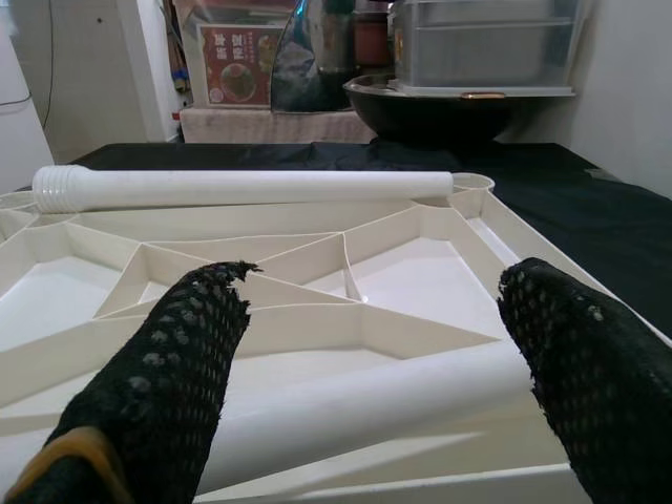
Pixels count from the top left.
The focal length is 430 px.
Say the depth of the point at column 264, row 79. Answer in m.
~0.993 metres
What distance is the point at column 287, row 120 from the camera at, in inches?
~39.8 inches
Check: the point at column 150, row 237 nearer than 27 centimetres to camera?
no
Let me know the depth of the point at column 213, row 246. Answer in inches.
~13.8 inches
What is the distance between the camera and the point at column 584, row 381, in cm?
~7.0 centimetres
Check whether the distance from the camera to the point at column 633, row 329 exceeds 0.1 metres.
no
